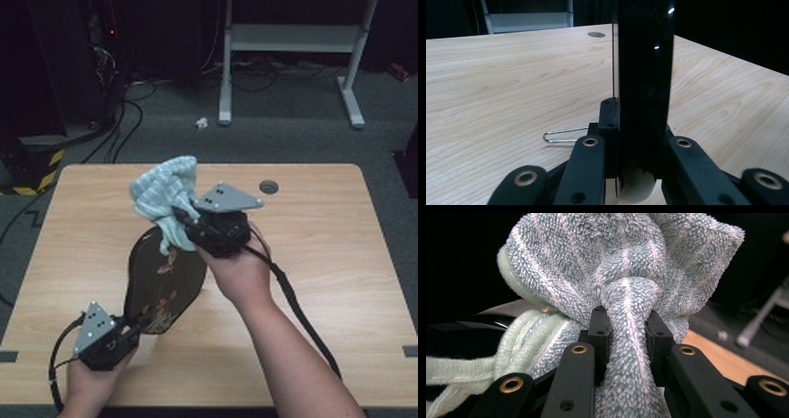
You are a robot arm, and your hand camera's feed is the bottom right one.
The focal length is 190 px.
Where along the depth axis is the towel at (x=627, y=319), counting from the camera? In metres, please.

Somewhere near 0.086 metres.

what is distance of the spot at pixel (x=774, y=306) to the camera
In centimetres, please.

It's roughly 143.9 centimetres from the lens.

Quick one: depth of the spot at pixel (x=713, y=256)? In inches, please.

Approximately 3.6 inches.

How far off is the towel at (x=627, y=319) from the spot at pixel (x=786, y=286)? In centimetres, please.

Just about 162.6 centimetres.

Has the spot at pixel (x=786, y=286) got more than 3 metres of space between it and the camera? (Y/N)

N

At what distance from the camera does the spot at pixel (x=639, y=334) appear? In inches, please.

About 3.3 inches from the camera.

